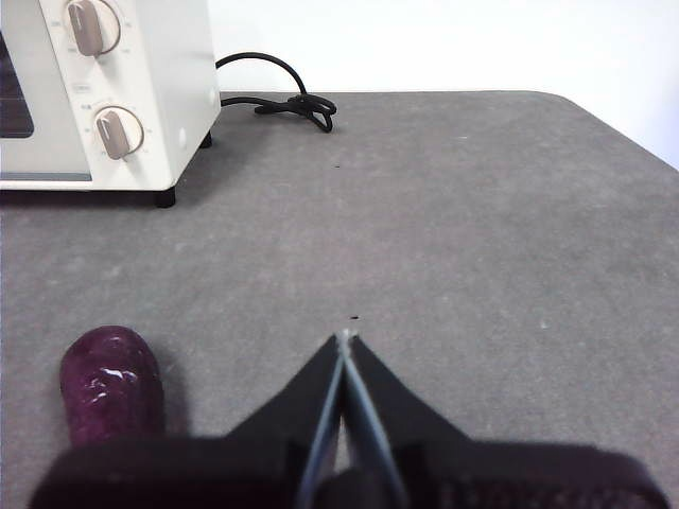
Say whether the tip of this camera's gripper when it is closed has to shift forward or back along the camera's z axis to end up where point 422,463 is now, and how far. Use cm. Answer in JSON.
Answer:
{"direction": "back", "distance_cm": 7.7}

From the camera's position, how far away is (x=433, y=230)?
413 millimetres

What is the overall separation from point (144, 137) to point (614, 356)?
1.198ft

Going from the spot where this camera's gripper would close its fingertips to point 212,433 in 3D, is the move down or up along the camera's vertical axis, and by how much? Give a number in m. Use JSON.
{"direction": "down", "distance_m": 0.065}

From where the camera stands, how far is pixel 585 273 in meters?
0.36

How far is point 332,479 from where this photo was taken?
8.9cm

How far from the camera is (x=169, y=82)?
1.288 feet

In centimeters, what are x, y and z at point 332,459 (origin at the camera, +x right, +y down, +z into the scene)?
(-0.3, 4.7, 10.9)

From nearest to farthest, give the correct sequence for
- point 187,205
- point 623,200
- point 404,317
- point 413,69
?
point 404,317 → point 187,205 → point 623,200 → point 413,69

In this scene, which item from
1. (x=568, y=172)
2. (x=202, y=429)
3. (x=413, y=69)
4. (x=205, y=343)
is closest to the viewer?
(x=202, y=429)

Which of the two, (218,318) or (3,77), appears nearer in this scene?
(218,318)

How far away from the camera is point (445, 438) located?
0.260 feet

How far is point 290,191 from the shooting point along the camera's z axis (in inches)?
18.37

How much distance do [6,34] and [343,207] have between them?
11.11 inches

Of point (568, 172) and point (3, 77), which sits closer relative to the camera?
point (3, 77)

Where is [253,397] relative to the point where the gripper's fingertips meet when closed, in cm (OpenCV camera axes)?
(-5.1, 5.3, 12.7)

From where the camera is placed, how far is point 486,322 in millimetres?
317

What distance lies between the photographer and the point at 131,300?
1.063 feet

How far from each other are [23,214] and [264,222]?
8.08 inches

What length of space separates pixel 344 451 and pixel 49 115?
32.8cm

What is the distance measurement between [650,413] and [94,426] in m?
0.28

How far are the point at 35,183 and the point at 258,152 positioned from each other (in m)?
0.23

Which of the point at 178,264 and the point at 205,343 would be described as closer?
the point at 205,343

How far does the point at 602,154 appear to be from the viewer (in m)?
0.56

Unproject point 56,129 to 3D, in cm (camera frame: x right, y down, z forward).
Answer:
(-22.4, -9.5, 37.0)

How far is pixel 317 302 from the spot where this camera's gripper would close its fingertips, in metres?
0.20

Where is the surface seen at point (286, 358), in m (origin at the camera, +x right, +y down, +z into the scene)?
(-0.036, 0.063, 0.285)
